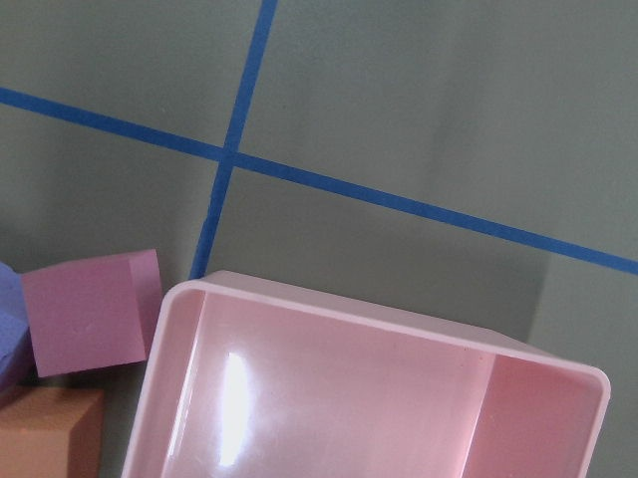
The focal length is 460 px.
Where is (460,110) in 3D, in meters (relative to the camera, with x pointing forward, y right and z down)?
(0.333, 0.102, -0.092)

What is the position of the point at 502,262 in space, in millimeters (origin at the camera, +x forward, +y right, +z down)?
(346, 138, 19)

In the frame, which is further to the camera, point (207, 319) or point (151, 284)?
point (207, 319)

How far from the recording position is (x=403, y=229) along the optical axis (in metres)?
0.335

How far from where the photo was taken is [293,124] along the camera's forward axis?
0.320 m

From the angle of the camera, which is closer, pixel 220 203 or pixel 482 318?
pixel 220 203

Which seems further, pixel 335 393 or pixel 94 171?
pixel 335 393

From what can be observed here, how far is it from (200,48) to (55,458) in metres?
0.267

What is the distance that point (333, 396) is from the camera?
1.088 feet

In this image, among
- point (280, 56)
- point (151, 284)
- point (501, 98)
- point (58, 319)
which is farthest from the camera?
point (501, 98)

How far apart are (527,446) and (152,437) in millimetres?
231

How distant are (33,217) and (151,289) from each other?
0.319 ft

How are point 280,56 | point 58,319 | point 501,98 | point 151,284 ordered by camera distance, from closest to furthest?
point 58,319
point 151,284
point 280,56
point 501,98

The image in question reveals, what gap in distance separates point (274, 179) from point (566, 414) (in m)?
0.235

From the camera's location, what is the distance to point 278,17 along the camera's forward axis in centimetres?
31.3

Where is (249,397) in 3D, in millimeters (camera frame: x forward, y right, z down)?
(325, -49, 114)

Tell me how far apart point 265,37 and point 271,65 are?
1.9 centimetres

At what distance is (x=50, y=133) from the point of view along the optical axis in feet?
0.992

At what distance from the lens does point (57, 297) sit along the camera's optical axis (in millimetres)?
257

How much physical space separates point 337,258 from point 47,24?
0.246 meters

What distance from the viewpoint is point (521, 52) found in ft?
1.097

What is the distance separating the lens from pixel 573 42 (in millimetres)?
338

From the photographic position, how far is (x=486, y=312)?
0.348m
